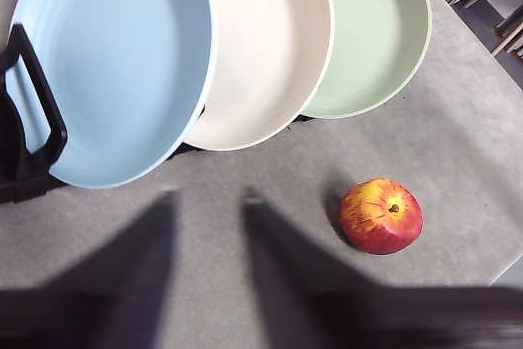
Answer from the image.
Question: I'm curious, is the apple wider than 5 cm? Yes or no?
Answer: yes

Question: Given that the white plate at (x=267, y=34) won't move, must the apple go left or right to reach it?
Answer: left

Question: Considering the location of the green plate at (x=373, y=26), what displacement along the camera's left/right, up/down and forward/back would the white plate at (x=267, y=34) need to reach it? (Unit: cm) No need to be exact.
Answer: 13 cm to the right, 3 cm up, 10 cm forward

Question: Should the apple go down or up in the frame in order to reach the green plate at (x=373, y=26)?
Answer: up

